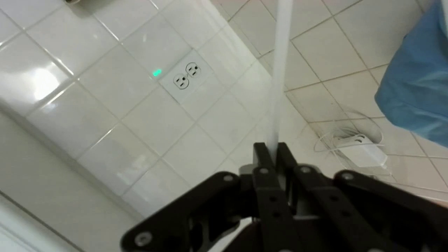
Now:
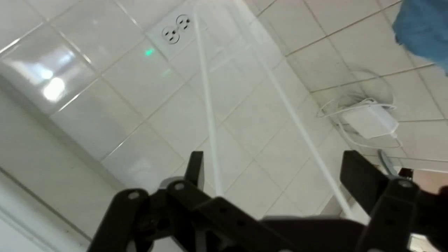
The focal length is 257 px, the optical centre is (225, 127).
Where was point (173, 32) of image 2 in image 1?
[183, 78]
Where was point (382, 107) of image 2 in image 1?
[372, 142]
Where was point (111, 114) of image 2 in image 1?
[130, 155]
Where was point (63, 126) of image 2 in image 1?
[89, 168]
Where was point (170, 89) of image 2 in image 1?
[182, 129]
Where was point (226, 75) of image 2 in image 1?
[232, 112]
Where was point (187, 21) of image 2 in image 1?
[195, 67]
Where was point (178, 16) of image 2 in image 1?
[187, 64]
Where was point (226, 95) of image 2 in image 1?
[231, 131]
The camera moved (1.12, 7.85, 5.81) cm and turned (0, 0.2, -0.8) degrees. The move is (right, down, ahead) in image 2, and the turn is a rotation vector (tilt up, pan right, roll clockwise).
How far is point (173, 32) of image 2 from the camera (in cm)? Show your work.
Same point in image 1: (183, 78)
Lens distortion: small
Corrected for the turn = (183, 78) rotated by (0, -0.2, 0.8) degrees = (183, 77)
Disparity in y = 77 - 32 = 45 px
Pixels from centre = 77 - 127 = -50 px
Depth = (focal length * move down - pixels from centre * move ahead) / disparity = (257 * 7.85 - (-50) * 5.81) / 45 = (2017.45 - (-290.5)) / 45 = 2307.95 / 45 = 51.3 cm
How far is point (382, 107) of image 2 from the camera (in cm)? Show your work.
Same point in image 1: (372, 142)
Lens distortion: small
Corrected for the turn = (372, 142) rotated by (0, -0.2, 0.8) degrees = (371, 144)
Disparity in y = 144 - 107 = 37 px
Pixels from centre = 144 - 127 = 17 px
Depth = (focal length * move down - pixels from centre * move ahead) / disparity = (257 * 7.85 - 17 * 5.81) / 37 = (2017.45 - 98.77) / 37 = 1918.68 / 37 = 51.9 cm
